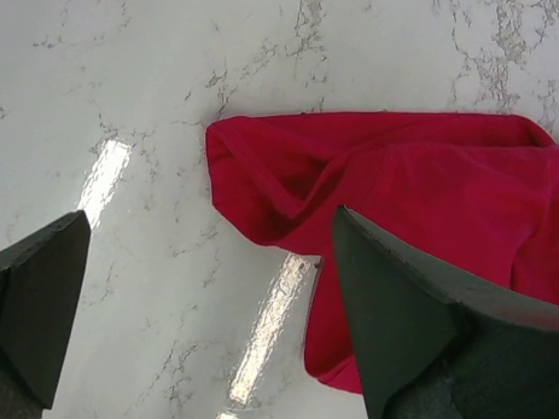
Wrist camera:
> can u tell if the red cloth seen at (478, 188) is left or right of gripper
right
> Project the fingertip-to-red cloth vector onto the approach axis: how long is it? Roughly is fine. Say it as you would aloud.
ten centimetres
